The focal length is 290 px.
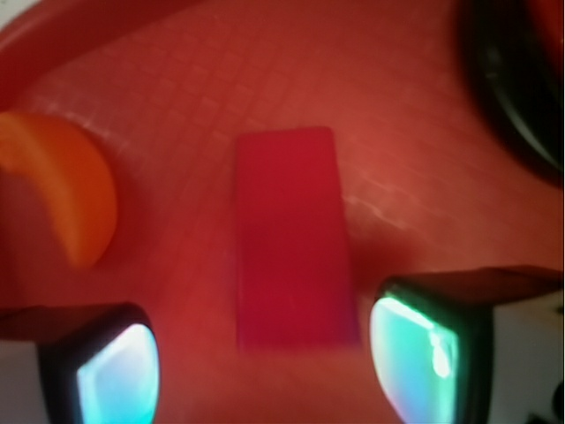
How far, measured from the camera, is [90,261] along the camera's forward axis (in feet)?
0.277

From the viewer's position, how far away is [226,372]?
0.287ft

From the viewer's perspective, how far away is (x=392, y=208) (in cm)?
8.6

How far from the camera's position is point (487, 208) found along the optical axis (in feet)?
0.275

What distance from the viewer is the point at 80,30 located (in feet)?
0.281

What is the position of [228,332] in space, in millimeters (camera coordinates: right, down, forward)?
(-12, 36, 88)

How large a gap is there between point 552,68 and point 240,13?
0.090m

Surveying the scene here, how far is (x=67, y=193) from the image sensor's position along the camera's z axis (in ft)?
0.251

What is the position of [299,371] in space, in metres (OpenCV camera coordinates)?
(0.009, 0.046, 0.086)

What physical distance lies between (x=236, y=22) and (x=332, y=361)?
0.356ft

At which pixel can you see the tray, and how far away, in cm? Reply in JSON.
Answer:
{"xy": [397, 115], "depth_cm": 8.6}

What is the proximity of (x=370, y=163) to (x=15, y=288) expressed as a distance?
12.7 centimetres

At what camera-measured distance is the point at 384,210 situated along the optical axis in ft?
0.283

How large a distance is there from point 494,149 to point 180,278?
10.4 cm

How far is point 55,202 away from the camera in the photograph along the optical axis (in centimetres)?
7.9
